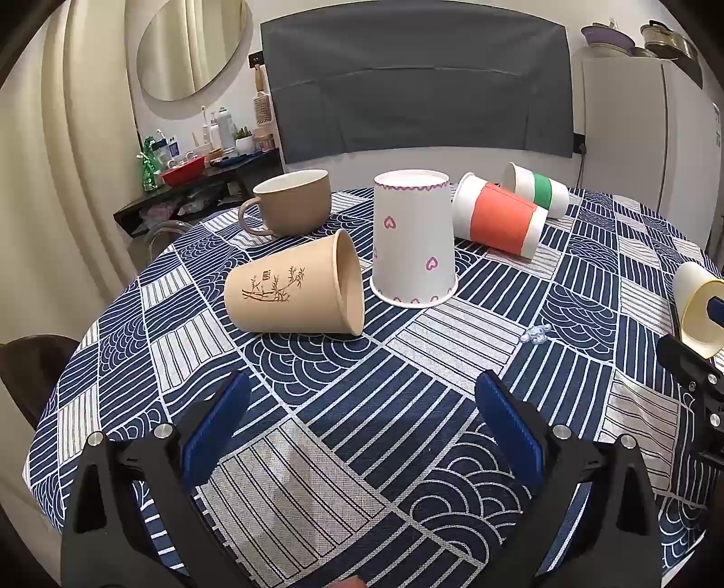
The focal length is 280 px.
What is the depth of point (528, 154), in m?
0.832
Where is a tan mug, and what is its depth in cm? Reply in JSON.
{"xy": [292, 201], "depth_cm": 30.4}
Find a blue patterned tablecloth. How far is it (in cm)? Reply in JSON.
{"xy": [362, 362], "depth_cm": 17.4}
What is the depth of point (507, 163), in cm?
86.7
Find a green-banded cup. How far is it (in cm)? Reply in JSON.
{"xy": [539, 190], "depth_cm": 29.2}
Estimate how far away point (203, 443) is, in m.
0.066
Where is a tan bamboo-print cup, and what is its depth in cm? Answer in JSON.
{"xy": [294, 294], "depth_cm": 16.0}
